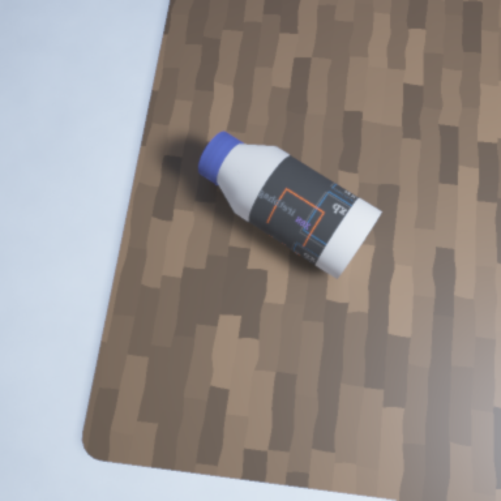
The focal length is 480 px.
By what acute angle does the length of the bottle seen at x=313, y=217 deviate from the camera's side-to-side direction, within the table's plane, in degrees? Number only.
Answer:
35
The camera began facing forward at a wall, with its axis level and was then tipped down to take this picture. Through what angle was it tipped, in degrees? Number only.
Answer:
76
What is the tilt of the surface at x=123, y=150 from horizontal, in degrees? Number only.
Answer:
0
